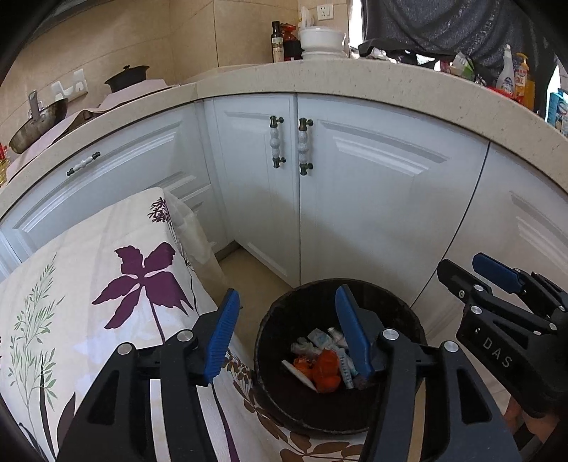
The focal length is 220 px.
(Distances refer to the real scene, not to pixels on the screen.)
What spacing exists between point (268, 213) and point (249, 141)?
0.729 ft

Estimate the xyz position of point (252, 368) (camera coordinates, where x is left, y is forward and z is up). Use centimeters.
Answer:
(5.2, 28.6, -19.6)

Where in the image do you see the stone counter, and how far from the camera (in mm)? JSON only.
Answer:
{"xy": [355, 78], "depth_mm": 233}

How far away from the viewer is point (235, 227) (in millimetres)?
900

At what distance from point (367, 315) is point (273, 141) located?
1.336 ft

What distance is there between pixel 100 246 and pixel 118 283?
0.334ft

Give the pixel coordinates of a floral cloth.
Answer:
(89, 284)

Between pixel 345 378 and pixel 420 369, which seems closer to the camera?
pixel 420 369

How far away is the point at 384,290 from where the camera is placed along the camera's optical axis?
354mm

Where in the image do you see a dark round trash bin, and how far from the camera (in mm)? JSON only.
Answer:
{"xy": [277, 320], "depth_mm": 352}

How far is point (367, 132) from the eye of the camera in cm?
30.1

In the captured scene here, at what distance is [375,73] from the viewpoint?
0.208 m

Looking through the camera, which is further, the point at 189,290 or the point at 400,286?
the point at 400,286

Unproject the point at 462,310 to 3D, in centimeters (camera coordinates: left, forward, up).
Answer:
(-34.6, 30.8, -14.1)

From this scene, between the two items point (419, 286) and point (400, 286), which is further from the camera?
point (400, 286)

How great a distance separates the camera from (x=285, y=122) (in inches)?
15.87

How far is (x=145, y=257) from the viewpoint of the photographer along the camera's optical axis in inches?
7.94

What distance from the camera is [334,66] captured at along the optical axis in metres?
0.239

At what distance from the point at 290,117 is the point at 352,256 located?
0.329 meters

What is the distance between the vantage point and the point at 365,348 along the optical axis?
0.072 metres
